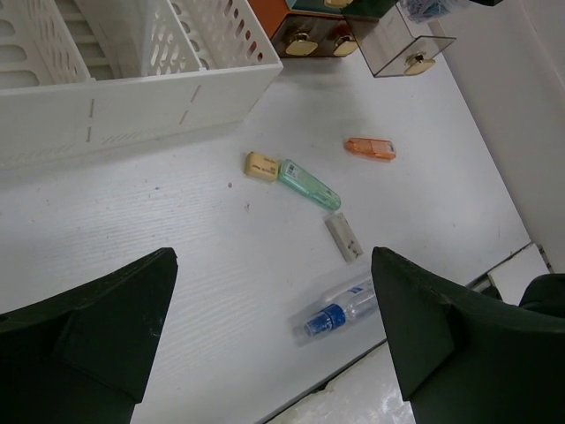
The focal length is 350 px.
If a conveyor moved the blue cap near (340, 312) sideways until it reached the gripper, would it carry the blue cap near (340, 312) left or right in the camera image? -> left
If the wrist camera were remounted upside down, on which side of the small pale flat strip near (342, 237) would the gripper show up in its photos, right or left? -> right
